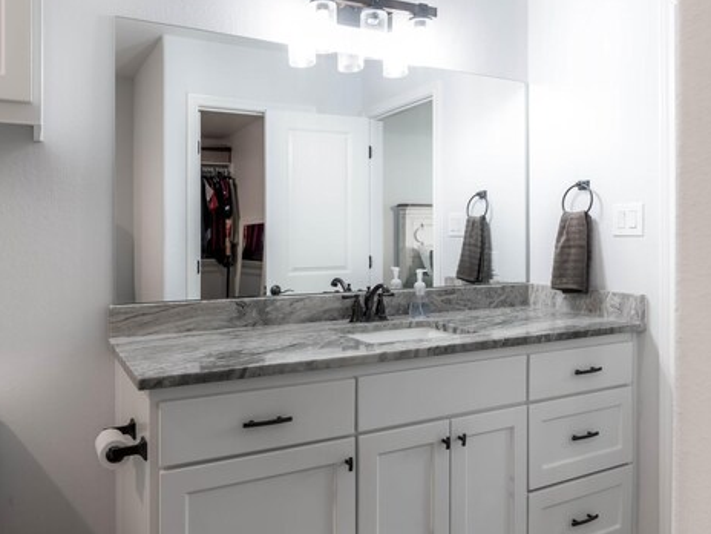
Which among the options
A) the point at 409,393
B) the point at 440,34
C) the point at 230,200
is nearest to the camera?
the point at 409,393

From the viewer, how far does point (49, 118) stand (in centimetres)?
174

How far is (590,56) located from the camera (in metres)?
2.45

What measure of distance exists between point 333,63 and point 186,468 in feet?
5.12

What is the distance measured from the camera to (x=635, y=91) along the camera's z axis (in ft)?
7.46

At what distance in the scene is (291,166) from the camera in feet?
7.13

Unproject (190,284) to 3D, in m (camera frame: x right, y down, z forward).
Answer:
(-0.55, 0.06, 1.95)

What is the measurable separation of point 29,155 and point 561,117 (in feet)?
6.71

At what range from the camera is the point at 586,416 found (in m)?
2.09

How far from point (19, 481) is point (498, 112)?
2.31m

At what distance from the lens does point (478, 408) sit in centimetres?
182

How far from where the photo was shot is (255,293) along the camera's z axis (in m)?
2.08

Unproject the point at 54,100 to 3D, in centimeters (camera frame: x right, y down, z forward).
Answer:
(-90, -50, 175)

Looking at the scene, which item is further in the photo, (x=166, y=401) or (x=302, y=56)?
(x=302, y=56)

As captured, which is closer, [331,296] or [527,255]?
[331,296]

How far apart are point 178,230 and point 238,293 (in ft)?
0.97

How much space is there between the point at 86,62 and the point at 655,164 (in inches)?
77.0

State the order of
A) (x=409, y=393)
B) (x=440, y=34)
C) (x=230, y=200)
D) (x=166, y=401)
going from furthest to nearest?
(x=440, y=34) > (x=230, y=200) > (x=409, y=393) > (x=166, y=401)

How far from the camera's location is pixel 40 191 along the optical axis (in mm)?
1724

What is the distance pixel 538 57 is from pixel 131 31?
5.67 ft

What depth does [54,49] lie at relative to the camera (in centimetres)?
175

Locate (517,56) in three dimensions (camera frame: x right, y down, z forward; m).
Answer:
(0.72, -0.94, 2.71)

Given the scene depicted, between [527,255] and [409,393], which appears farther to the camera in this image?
[527,255]
